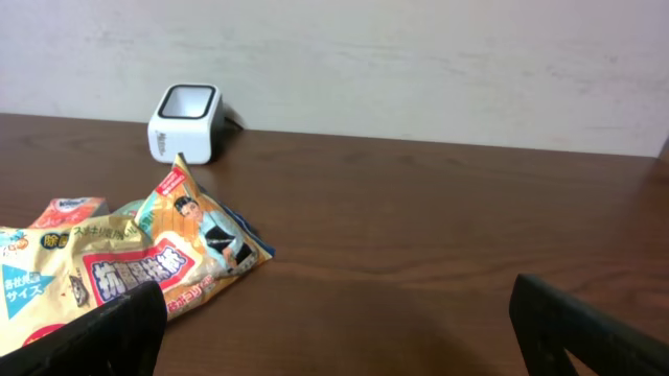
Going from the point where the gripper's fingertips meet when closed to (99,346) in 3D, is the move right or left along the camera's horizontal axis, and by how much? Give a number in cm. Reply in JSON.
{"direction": "left", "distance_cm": 4.7}

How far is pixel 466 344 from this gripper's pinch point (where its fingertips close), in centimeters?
21.6

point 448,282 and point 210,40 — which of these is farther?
point 210,40

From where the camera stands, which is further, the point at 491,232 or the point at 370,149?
the point at 370,149

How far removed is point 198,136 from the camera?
466 millimetres

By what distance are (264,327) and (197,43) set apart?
18.35 inches

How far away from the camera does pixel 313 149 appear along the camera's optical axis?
547 mm

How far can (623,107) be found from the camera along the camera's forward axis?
0.541 metres

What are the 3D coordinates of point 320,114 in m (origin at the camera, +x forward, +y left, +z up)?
(0.584, 0.019, 0.124)

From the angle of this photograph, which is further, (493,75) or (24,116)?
(24,116)

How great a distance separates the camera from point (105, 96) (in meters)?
0.597

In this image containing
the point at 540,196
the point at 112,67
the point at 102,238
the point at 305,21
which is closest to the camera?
the point at 102,238

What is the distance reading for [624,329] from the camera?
65 mm

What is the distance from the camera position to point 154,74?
57.0 cm

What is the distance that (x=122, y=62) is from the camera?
0.564m

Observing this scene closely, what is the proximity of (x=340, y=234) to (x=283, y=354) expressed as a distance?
0.147 meters

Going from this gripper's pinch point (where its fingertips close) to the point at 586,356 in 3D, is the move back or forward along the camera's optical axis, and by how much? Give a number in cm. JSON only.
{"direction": "back", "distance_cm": 2.7}

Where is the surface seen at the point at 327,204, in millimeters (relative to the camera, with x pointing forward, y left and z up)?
(418, 5, -22)

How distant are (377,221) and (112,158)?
0.400 meters

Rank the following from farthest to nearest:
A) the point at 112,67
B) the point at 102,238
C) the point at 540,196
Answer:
the point at 112,67 > the point at 540,196 > the point at 102,238

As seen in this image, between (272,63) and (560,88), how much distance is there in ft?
1.516

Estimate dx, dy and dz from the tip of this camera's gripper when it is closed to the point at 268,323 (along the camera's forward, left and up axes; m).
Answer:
(0.176, 0.051, -0.075)

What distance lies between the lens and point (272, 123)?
0.600 meters

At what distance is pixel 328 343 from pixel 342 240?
0.120m

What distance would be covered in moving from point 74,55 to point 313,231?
0.527m

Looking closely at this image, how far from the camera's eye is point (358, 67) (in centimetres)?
54.0

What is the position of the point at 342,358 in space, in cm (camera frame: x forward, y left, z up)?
(24.8, -0.8, -12.7)
